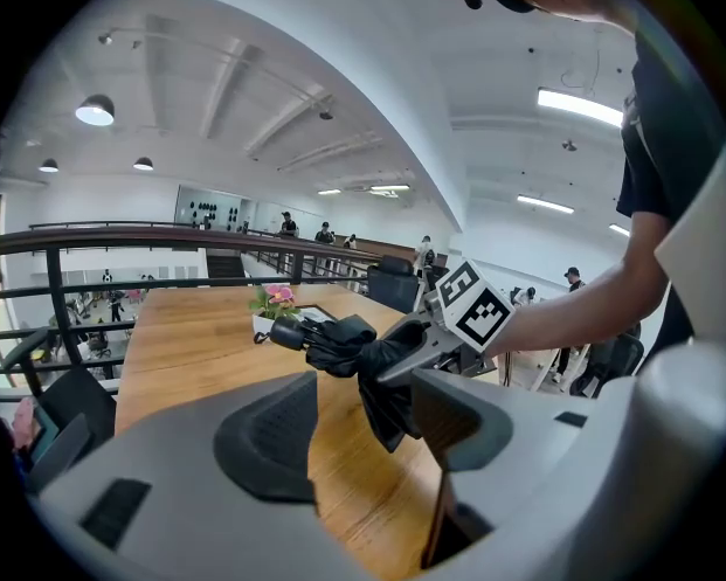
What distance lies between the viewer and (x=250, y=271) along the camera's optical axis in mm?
4440

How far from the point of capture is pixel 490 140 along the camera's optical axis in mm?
2102

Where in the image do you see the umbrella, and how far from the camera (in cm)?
(340,341), 21.4 cm

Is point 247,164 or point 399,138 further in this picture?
point 247,164

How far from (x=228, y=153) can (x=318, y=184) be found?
9.770 feet

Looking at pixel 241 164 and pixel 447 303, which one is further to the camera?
pixel 241 164

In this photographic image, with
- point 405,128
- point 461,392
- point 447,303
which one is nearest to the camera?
point 461,392

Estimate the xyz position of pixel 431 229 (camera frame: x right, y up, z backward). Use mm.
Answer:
(1987, 1752, -4734)

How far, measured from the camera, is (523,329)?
0.18 meters

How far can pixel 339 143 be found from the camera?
330.6 cm

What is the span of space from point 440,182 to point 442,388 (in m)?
2.88

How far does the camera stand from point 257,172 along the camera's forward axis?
4529 millimetres

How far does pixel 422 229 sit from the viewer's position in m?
4.84

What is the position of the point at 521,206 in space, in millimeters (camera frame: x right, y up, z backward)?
(4122, 2171, -3374)

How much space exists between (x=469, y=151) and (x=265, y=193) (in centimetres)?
578.2

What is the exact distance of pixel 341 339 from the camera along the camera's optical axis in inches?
8.46

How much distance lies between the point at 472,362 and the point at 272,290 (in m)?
0.40

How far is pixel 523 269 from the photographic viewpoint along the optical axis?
3554 millimetres
